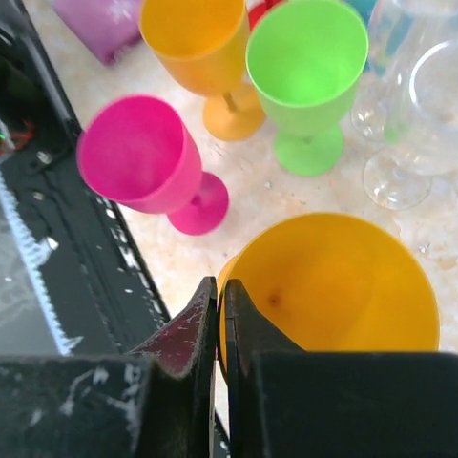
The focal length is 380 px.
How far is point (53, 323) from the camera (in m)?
0.430
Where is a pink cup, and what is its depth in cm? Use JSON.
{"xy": [139, 159], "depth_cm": 32.8}
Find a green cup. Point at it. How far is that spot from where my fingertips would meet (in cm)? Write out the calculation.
Where the fingertips would meet: at (224, 283), depth ≈ 14.9 cm
Green cup: at (306, 50), depth ≈ 29.9 cm
Ahead = object depth − fingertip depth = 29.9 − 14.9 = 15.0 cm
Right of the fingertips ≈ 6.3 cm
Down from the fingertips ≈ -16.7 cm
Straight-line distance = √(ahead² + right² + down²) = √(15.0² + 6.3² + (-16.7)²) = 23.3 cm
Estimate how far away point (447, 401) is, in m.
0.032
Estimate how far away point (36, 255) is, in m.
0.449
